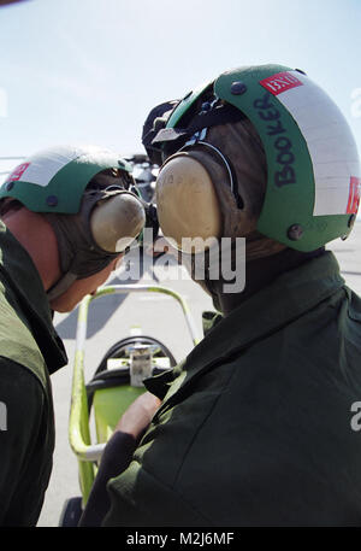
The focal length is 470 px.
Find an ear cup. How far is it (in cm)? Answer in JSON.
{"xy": [188, 204], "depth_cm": 50.0}
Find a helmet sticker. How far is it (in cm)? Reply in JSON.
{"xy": [280, 82], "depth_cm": 54.8}
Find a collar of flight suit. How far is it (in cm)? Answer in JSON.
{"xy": [258, 318], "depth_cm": 49.6}
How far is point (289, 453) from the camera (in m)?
0.394
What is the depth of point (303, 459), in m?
0.393
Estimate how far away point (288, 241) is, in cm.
53.0
